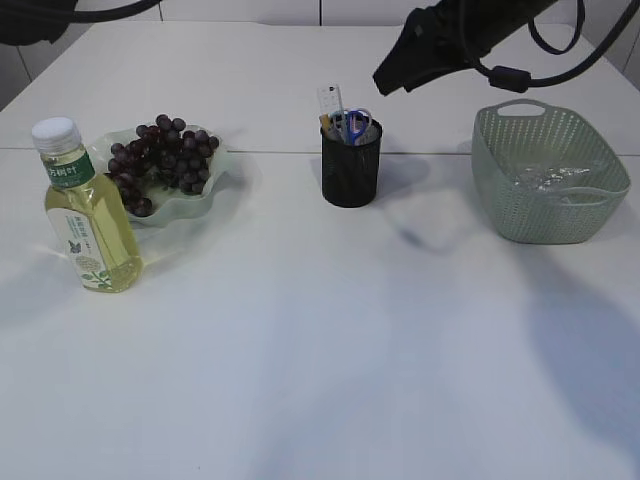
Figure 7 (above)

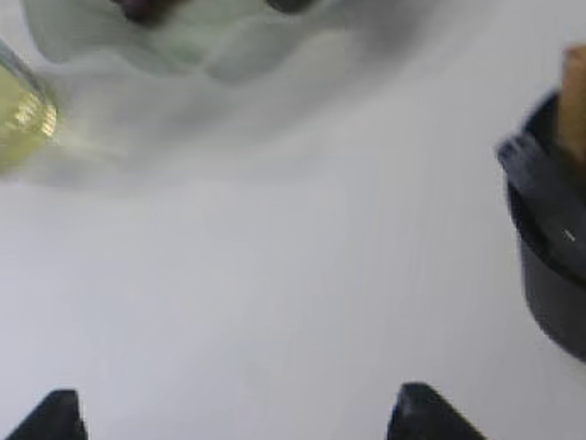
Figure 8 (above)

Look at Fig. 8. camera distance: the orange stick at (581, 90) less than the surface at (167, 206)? yep
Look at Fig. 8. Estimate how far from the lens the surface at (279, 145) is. 41cm
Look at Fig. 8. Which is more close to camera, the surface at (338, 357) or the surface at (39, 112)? the surface at (338, 357)
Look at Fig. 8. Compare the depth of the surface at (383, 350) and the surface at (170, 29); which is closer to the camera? the surface at (383, 350)
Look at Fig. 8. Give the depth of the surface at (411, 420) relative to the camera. 10cm
